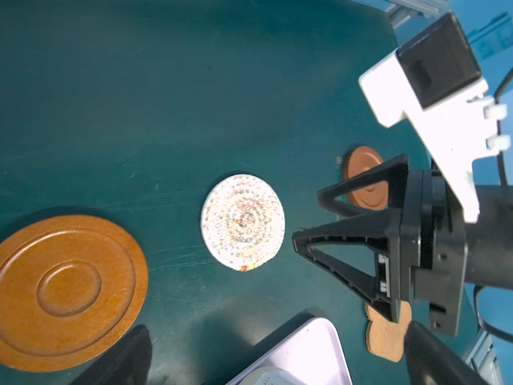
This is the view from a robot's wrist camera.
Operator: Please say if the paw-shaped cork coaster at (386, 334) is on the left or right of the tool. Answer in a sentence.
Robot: Relative to my fingers, the paw-shaped cork coaster at (386, 334) is on my right.
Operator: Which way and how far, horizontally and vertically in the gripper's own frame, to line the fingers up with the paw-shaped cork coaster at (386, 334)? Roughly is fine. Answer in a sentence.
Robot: The alignment correction needed for the paw-shaped cork coaster at (386, 334) in the end effector's frame is 17 cm right and 28 cm down.
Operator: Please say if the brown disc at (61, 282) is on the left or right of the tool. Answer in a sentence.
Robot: Relative to my fingers, the brown disc at (61, 282) is on my left.
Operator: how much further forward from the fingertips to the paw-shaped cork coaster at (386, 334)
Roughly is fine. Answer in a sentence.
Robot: Projected onto the approach axis, the distance from the fingertips to the paw-shaped cork coaster at (386, 334) comes to 20 cm.
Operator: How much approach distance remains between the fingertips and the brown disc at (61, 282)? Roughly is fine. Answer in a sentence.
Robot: Only counting the approach direction, the brown disc at (61, 282) is forward of the fingertip plane by 9 cm.
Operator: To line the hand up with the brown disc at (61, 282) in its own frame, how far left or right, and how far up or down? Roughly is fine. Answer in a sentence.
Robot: The sideways and vertical offset from the gripper's axis to the brown disc at (61, 282) is 17 cm left and 6 cm down.
